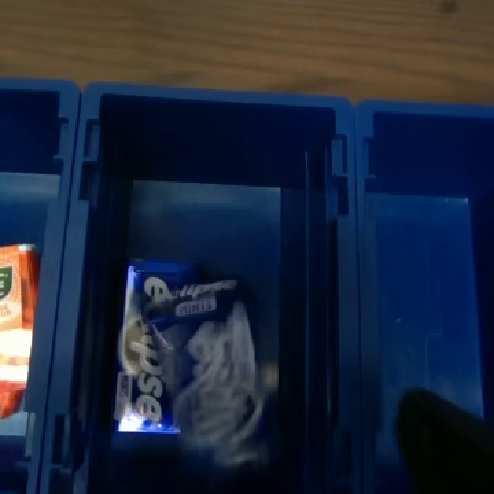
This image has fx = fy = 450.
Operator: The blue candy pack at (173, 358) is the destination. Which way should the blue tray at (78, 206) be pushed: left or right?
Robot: right
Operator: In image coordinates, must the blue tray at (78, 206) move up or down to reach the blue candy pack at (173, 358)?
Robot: down
